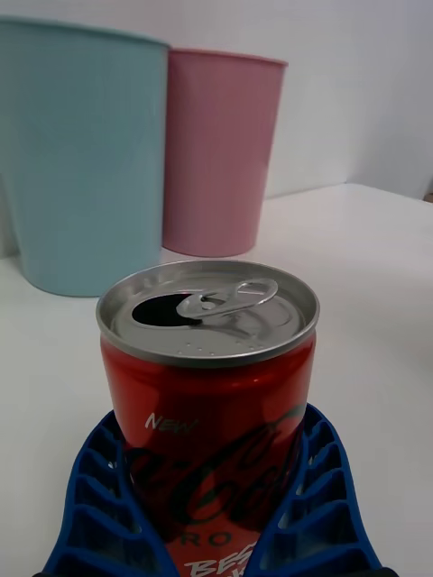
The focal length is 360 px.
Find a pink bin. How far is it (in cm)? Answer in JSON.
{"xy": [220, 123], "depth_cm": 37.7}
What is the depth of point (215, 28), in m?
0.470
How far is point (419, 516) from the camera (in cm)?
18.9
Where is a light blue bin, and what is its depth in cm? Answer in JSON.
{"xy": [81, 137], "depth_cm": 28.2}
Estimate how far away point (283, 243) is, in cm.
52.5
